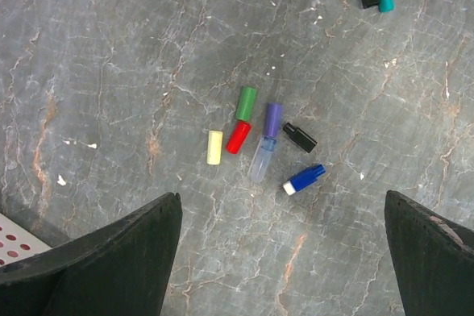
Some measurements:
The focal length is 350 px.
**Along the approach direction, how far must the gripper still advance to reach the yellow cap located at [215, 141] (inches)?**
5.2 inches

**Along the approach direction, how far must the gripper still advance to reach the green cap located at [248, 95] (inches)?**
6.2 inches

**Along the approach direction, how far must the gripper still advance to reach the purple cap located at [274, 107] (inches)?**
6.0 inches

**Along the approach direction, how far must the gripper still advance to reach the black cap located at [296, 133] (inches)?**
5.4 inches

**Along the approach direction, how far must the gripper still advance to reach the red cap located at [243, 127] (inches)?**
5.5 inches

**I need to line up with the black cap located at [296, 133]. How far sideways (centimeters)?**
1.2 centimeters to the right

